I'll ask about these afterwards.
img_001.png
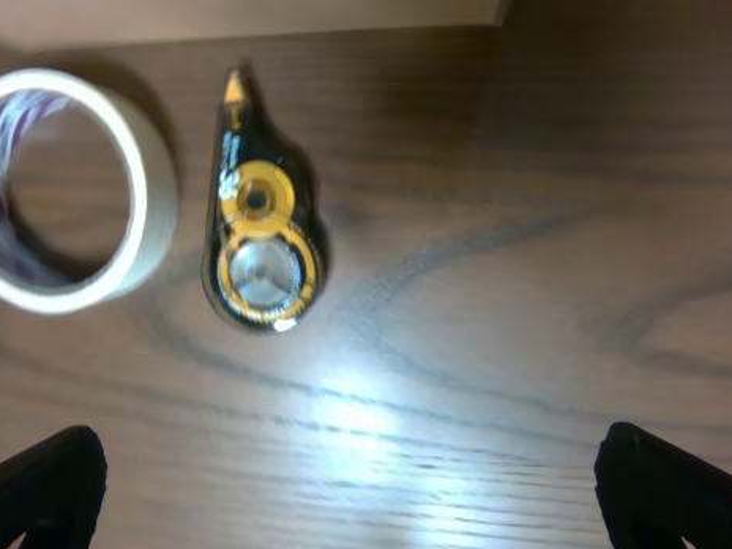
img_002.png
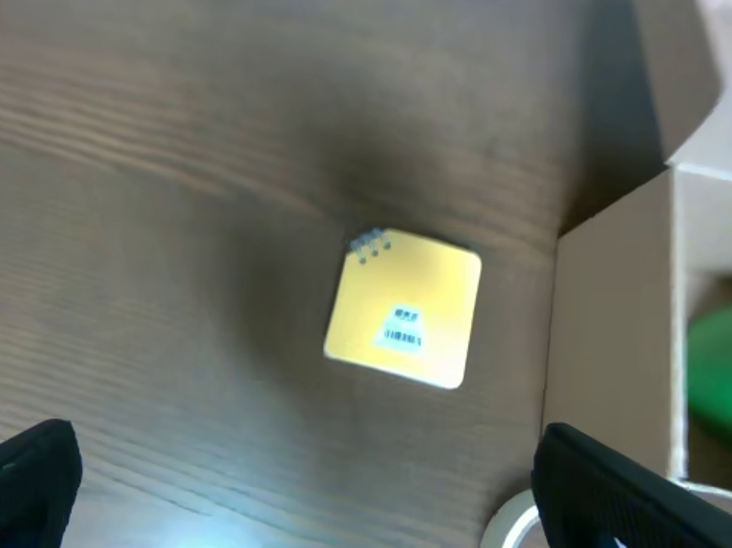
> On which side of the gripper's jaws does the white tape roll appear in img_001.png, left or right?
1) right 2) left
2
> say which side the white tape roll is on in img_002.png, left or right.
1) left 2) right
2
